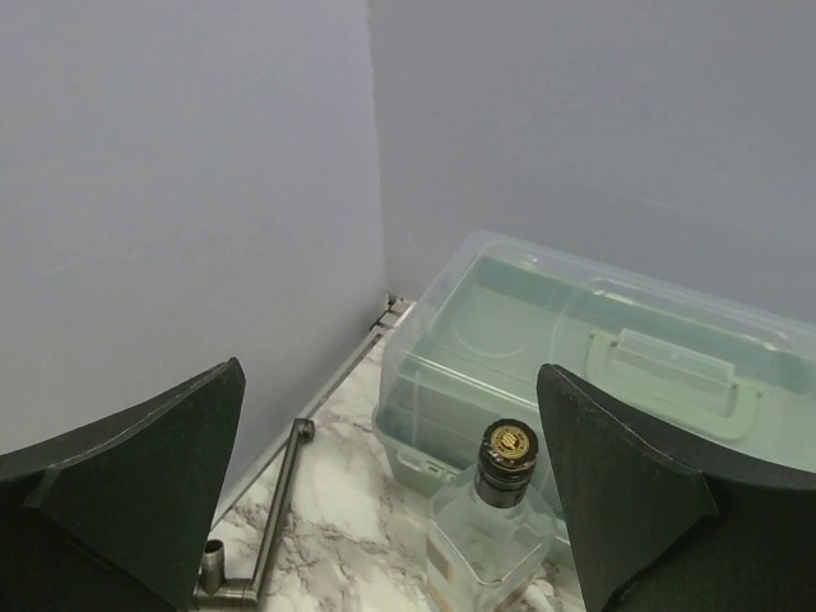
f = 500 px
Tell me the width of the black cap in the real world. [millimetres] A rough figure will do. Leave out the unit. 27
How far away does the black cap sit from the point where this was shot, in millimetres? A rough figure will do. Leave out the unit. 245
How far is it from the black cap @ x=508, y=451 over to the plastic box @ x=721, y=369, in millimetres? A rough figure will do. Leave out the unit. 212
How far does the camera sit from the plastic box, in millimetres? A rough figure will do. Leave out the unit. 359
